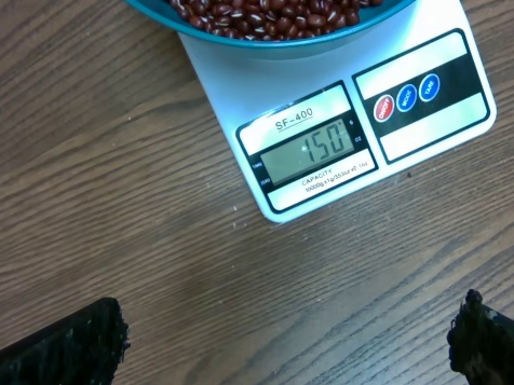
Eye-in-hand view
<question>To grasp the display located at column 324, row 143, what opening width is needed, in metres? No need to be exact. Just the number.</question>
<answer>0.02</answer>
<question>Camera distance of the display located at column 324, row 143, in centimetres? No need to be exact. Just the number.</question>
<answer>21</answer>
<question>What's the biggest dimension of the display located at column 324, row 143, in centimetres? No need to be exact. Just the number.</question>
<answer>5</answer>
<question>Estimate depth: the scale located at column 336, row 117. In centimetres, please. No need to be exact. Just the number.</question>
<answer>20</answer>
